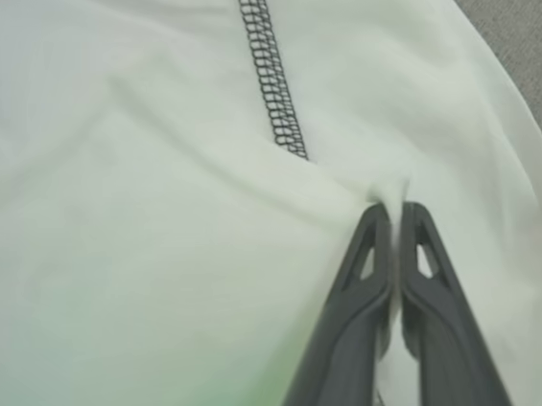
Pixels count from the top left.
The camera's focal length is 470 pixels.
Q: What distance is pixel <286, 125> from the camera at?
A) 6.2 centimetres
B) 9.6 centimetres
C) 4.0 centimetres
D) 14.8 centimetres
A: D
Q: Range to pixel <443, 152>?
A) 15.1 centimetres
B) 31.9 centimetres
C) 67.3 centimetres
A: A
Q: How far off is pixel <484, 179> from whoever took this picture?
A) 15.3 centimetres
B) 4.9 centimetres
C) 7.2 centimetres
D) 10.5 centimetres
A: A
Q: What distance separates pixel <74, 112> from the camera?
A) 7.0 centimetres
B) 14.3 centimetres
C) 59.0 centimetres
D) 29.1 centimetres
A: B
Q: Can you tell how far pixel <439, 146> is from the camera?
A) 61.6 centimetres
B) 124.3 centimetres
C) 30.5 centimetres
D) 15.1 centimetres
A: D
Q: What depth would a depth sensor at the camera report for pixel <146, 95>?
A) 14.7 centimetres
B) 31.3 centimetres
A: A
Q: Give me the range from the camera to pixel <268, 358>.
A) 21.8 centimetres
B) 13.1 centimetres
A: B
